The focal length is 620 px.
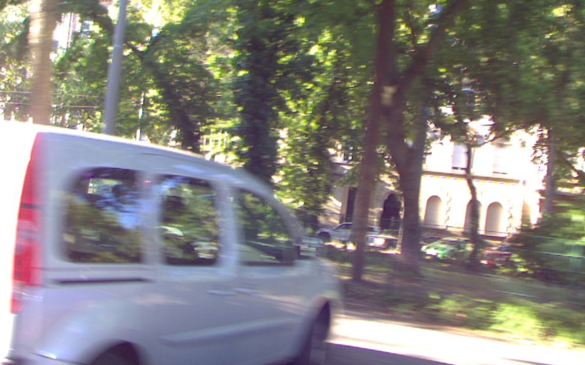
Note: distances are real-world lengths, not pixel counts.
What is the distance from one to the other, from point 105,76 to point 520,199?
32.3 m

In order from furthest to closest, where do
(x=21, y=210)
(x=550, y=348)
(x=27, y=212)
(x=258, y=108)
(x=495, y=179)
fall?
1. (x=495, y=179)
2. (x=258, y=108)
3. (x=550, y=348)
4. (x=27, y=212)
5. (x=21, y=210)

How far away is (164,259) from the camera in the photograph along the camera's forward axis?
360 centimetres

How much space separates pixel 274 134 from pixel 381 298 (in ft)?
25.1

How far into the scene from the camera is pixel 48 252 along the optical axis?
112 inches

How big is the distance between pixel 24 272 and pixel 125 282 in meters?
0.59

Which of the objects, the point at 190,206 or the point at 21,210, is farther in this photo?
the point at 190,206

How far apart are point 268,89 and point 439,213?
2906cm

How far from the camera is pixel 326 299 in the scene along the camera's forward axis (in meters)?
5.62

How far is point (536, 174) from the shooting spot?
135ft

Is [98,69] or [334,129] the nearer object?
[98,69]

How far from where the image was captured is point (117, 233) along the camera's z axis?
357 cm

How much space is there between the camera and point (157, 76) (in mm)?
15043

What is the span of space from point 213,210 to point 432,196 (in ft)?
131

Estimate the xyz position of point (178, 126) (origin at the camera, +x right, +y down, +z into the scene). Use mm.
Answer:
(-2866, -1338, 15464)

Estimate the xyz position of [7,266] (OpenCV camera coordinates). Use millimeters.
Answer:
(-1337, 379, 2801)

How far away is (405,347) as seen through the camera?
23.1ft

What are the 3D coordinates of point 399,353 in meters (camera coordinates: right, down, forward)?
(1.15, 1.78, 6.73)

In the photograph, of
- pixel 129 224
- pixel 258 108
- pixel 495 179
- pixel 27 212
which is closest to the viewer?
pixel 27 212

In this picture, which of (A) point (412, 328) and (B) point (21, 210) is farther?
(A) point (412, 328)

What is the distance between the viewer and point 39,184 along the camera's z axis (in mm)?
2881

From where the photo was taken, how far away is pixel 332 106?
18.3 m

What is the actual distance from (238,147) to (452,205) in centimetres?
2892
